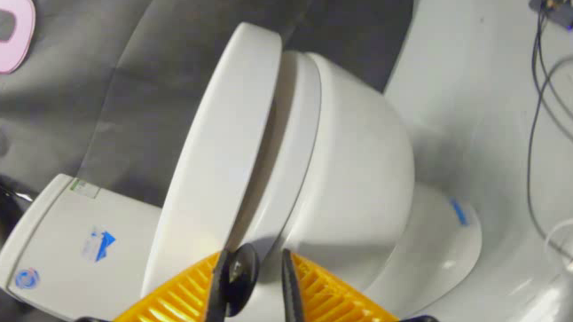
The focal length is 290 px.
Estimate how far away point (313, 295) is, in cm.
10.2
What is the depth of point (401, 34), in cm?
68.4
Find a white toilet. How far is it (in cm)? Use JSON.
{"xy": [294, 173], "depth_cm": 16.5}
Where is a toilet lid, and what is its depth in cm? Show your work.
Position in the image: (227, 129)
Endpoints: (180, 153), (250, 177)
Apparent size = √((250 − 180)² + (177 − 153)²) = 74 px
True size ≈ 4.0 cm
Distance = focal length × true size / apparent size = 290 × 4.0 / 74 = 15.7 cm
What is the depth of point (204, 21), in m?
0.599
